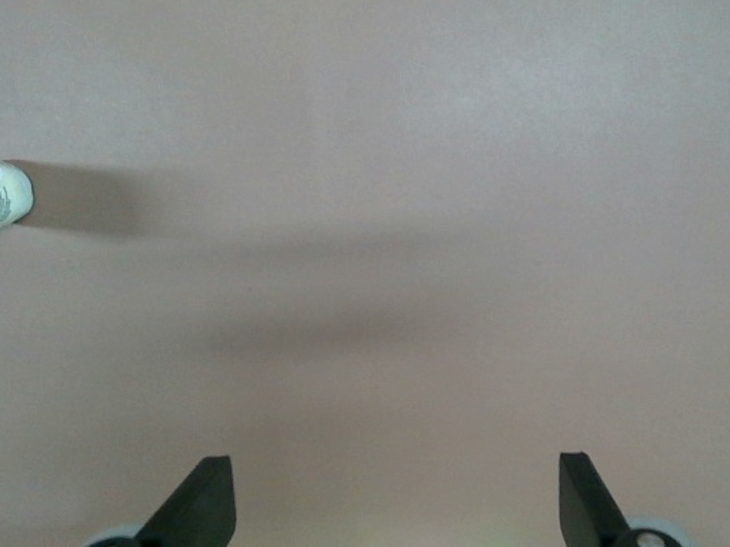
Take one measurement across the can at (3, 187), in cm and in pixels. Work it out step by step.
Physical span: about 6.9 cm
Edge pixels: (3, 162), (3, 226)
Apparent span = 226 - 162 = 64 px
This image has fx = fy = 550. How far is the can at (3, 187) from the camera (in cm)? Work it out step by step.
Distance = focal length * physical span / apparent span = 550 * 6.9 / 64 = 59.3 cm
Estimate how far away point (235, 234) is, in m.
0.634
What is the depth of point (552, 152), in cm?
60.2
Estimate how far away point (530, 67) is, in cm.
58.5
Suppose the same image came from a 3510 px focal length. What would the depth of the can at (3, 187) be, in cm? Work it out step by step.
Distance = focal length * physical span / apparent span = 3510 * 6.9 / 64 = 378.4 cm
